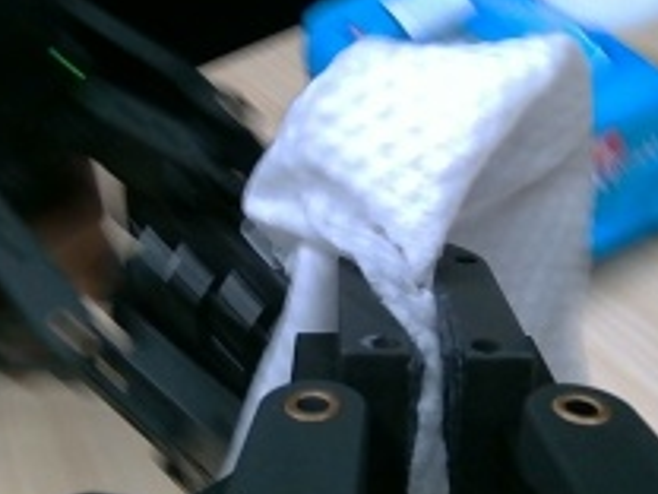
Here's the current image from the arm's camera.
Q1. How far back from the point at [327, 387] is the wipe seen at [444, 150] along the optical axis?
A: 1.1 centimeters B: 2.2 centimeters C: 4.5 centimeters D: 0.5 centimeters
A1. B

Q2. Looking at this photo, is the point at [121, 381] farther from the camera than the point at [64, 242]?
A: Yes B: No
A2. B

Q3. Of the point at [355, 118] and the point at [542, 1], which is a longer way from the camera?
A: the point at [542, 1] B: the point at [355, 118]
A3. A

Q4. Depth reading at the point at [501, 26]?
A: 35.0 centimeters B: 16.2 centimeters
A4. A

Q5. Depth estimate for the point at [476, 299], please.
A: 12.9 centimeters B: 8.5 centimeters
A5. B

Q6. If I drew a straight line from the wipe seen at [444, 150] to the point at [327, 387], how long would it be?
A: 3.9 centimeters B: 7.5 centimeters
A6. A

